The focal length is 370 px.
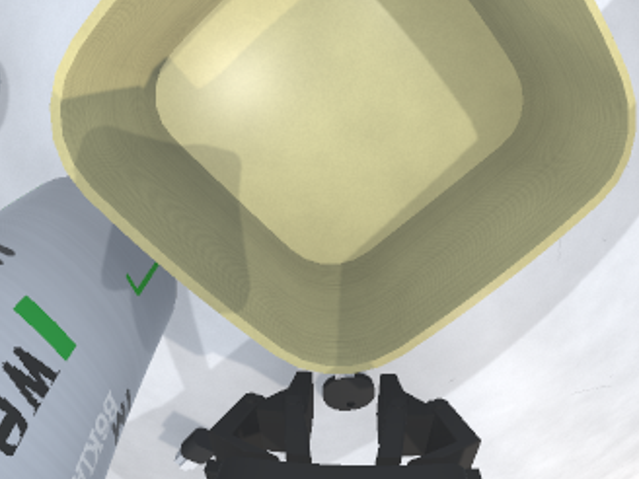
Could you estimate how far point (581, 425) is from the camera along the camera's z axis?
191 mm

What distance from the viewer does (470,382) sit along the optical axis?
0.157m

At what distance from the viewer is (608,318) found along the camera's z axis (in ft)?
0.474

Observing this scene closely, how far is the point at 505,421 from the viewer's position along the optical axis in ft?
0.576

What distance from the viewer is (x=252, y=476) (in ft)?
0.275

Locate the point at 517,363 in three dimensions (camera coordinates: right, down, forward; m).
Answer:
(0.096, 0.060, 0.153)

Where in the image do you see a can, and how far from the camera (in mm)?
(12, 380), 46 mm

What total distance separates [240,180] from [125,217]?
0.161 feet

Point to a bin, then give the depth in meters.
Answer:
[345, 106], 0.100 meters

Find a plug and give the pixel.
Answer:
[195, 450]

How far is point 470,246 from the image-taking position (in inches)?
3.30

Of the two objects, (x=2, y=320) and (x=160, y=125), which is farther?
(x=160, y=125)

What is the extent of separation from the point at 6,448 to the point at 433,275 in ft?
0.320

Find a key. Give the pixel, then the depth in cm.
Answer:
(347, 392), 15.0 cm

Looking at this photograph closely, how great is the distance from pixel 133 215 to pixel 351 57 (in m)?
0.070

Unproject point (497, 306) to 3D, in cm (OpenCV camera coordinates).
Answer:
(7.3, 2.7, 13.7)

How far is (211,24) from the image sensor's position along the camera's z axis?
0.088m

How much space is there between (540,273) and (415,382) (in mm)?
74

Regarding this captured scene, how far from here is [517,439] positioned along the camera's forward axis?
0.187 metres
